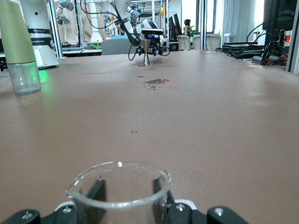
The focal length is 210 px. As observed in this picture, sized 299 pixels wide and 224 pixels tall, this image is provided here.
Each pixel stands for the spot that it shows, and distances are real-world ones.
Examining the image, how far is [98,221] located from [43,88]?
60.2cm

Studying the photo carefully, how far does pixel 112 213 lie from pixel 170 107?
31.3 centimetres

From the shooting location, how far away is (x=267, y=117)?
0.35 meters

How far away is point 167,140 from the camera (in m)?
0.29

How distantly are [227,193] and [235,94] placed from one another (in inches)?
13.47

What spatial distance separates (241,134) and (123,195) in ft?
0.68

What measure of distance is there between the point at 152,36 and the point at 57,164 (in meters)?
0.92

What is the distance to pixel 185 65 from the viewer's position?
3.106ft

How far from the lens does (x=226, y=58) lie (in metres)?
1.13

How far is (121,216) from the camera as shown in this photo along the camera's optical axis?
0.12m

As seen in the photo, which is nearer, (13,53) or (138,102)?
(138,102)

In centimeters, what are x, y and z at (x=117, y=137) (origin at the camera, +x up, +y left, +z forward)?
(-3.7, 4.5, 30.6)

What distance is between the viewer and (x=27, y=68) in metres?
0.56

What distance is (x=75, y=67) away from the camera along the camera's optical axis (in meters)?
1.09

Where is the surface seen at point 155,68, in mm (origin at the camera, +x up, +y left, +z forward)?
(188, -28, 915)

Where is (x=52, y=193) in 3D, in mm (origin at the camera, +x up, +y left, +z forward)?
(-77, 92, 200)

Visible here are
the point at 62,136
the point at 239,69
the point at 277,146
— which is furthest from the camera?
the point at 239,69

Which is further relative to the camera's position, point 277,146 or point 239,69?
point 239,69

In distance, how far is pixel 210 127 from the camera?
1.060ft

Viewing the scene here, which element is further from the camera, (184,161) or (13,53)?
(13,53)

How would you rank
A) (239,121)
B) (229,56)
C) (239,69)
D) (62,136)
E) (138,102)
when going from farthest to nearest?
(229,56) > (239,69) > (138,102) > (239,121) > (62,136)

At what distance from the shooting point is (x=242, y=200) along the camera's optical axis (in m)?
0.18

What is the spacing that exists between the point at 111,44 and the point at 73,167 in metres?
2.61
